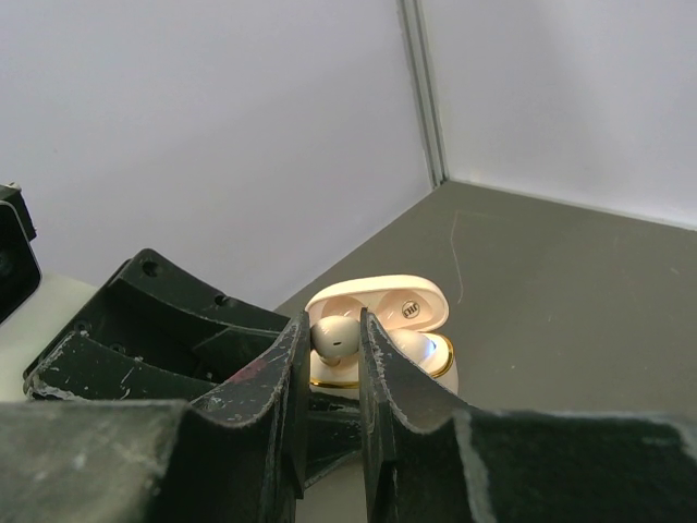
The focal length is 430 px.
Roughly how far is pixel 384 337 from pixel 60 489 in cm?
9.3

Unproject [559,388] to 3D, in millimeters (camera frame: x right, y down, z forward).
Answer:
(219, 128, 440)

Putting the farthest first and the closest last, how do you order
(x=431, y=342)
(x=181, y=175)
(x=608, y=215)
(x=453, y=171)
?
(x=453, y=171) → (x=608, y=215) → (x=181, y=175) → (x=431, y=342)

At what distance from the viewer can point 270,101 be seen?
62.7cm

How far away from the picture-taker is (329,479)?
42.9 cm

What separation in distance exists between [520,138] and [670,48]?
0.791ft

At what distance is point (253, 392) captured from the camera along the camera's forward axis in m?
0.081

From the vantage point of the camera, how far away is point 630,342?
45.8 centimetres

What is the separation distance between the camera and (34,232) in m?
0.173

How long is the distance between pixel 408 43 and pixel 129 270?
28.60 inches

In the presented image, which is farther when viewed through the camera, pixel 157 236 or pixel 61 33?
pixel 157 236

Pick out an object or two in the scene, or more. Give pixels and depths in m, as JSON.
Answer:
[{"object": "pale peach earbud", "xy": [338, 337], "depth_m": 0.143}]

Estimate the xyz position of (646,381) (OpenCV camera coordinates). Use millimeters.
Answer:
(297, 116, 420)

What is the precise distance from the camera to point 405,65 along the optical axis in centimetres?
76.8

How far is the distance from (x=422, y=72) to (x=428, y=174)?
0.205 m

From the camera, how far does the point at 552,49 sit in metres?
0.605

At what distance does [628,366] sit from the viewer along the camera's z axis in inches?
17.21

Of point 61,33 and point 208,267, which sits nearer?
point 61,33
